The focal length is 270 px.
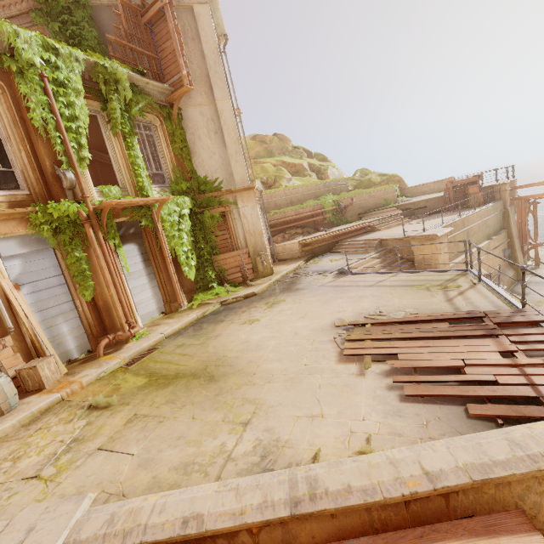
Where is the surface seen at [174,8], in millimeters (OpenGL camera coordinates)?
(-4137, 11183, -11562)

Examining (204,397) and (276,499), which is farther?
(204,397)

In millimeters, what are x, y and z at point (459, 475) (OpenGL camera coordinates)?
(1259, -1368, -1827)

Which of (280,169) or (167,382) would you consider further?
(280,169)

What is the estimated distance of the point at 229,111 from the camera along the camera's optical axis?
41.4 ft

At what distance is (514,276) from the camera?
19219mm

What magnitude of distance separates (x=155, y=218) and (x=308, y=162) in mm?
23908

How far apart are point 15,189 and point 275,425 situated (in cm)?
917

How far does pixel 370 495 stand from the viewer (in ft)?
5.98

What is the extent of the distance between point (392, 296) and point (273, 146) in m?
28.0

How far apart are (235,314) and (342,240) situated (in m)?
10.2

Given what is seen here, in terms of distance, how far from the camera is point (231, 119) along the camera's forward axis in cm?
1270

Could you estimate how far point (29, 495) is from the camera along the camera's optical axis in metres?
3.93

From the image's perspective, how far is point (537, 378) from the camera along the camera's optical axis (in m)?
3.79

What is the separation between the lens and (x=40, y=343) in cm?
736

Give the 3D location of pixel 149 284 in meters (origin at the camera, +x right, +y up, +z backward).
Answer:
(-4.80, -0.48, -10.62)

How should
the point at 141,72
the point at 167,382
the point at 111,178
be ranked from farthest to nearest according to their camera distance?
1. the point at 111,178
2. the point at 141,72
3. the point at 167,382

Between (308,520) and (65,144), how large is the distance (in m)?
10.2

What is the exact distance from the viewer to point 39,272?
305 inches

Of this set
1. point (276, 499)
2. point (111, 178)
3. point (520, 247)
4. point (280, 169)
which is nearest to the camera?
point (276, 499)

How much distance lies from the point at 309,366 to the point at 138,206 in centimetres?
864

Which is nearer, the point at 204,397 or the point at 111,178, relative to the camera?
the point at 204,397

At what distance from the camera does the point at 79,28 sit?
33.9 ft
